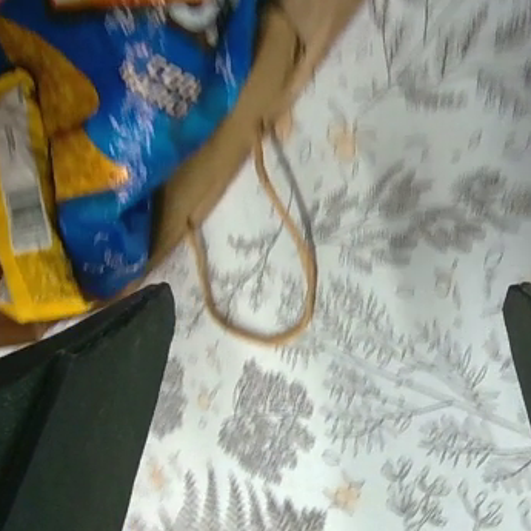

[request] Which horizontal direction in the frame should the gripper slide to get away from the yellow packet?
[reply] right
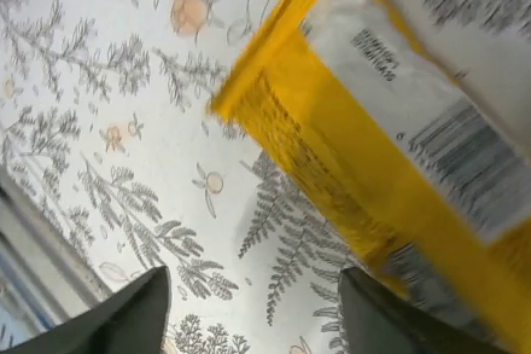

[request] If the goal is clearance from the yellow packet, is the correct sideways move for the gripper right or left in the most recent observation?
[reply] left
